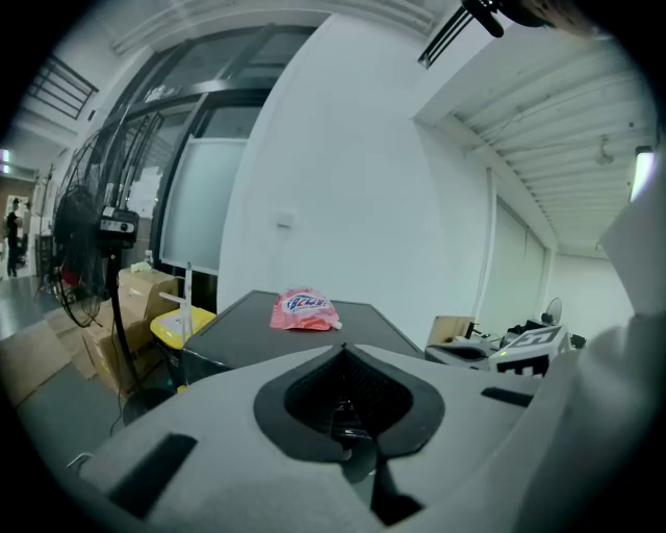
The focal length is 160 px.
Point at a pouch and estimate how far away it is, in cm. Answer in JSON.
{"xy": [305, 308], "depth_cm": 48.7}
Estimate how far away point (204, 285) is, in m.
1.149
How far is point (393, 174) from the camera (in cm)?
101.0
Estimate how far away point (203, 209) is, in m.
1.079
